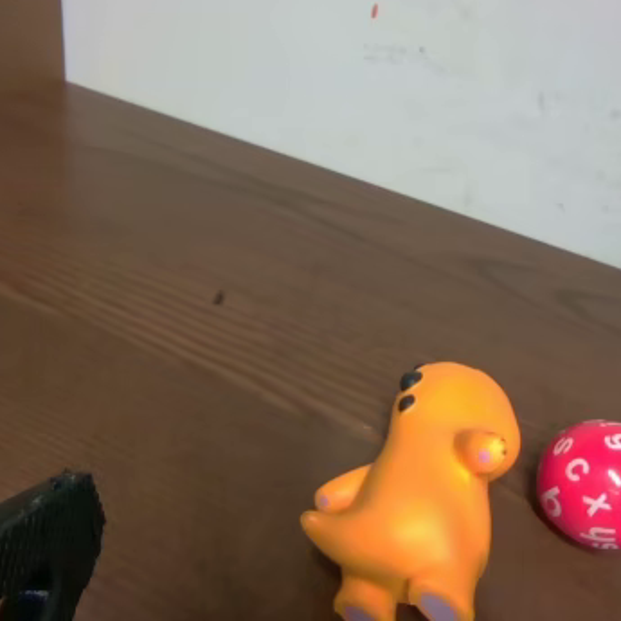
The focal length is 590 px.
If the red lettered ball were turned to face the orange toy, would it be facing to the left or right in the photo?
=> left
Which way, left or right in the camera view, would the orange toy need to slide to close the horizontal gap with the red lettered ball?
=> right
